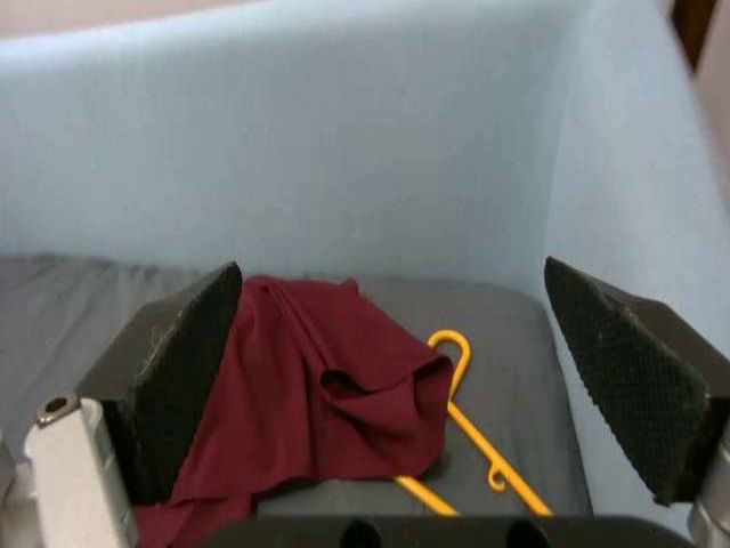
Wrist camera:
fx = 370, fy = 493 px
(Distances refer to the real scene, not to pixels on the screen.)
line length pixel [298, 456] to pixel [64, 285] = 727mm
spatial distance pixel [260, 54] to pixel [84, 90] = 406mm
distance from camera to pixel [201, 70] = 659mm
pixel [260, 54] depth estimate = 621mm
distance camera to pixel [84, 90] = 737mm
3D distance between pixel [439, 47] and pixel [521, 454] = 431mm
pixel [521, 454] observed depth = 427mm
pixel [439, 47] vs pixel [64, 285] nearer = Pixel [439, 47]
